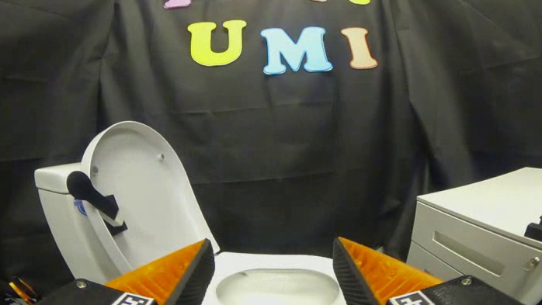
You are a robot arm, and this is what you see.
Estimate the extra distance from the camera to point 223,98 compared with point 421,251. (in cm) Roughly is fine. Return JSON.
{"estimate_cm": 62}
Q: distance between point 307,230 and point 421,251? (in cm) Roughly is fine. Return JSON.
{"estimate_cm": 73}
How far from the camera would you say point 404,161 is? (in cm) Roughly is fine. Return JSON.
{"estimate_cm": 119}
